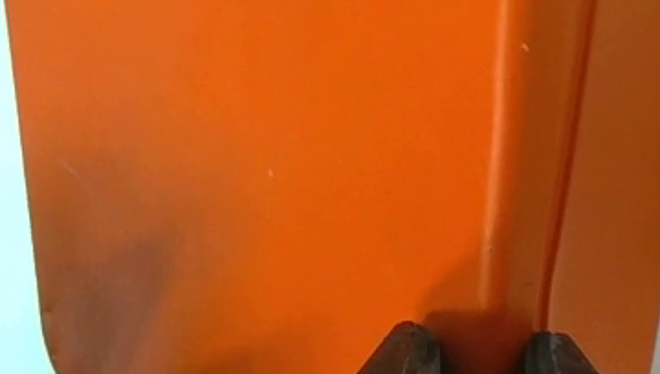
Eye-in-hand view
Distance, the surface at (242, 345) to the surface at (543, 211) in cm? about 9.5 cm
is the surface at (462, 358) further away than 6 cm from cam yes
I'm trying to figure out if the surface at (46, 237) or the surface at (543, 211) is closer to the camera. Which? the surface at (543, 211)
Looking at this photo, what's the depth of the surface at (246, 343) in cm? about 20.1 cm
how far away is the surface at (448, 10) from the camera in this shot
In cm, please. about 14.0 cm
